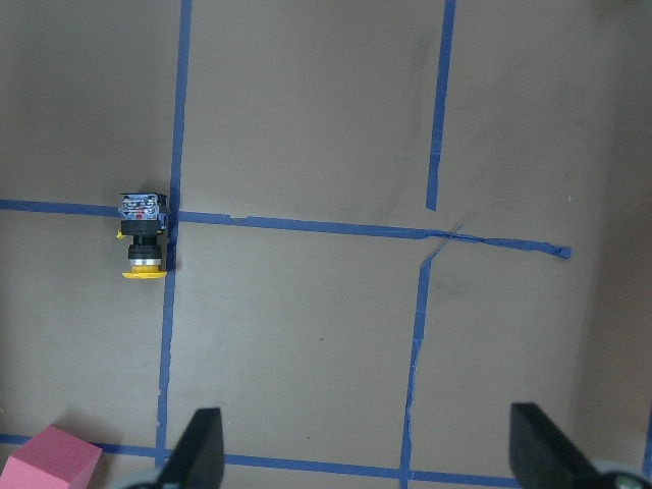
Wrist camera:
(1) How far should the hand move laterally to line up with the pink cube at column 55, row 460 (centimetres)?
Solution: left: 26.2
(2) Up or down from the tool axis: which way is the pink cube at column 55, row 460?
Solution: down
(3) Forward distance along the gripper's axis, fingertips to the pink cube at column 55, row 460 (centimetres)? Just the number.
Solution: 24.9
